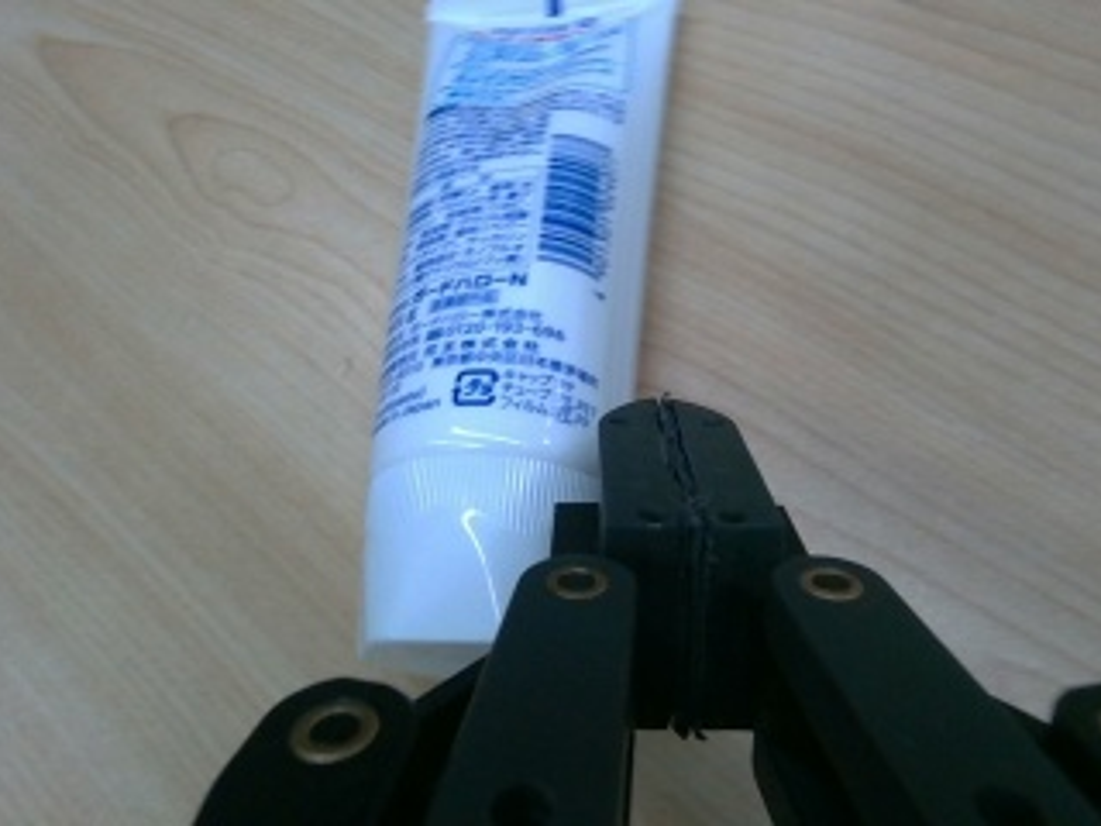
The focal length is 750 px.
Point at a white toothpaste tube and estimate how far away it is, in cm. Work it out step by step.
Location: (521, 287)
Opposite edges: (389, 316), (635, 347)
Size in the image = √((635 − 389)² + (347 − 316)²) = 248 px
Real size ≈ 4.5 cm
Distance = focal length × real size ÷ size in the image = 750 × 4.5 ÷ 248 = 13.6 cm
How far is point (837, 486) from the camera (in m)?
0.13
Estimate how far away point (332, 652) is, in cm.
13.2
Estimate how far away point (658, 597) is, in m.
0.08
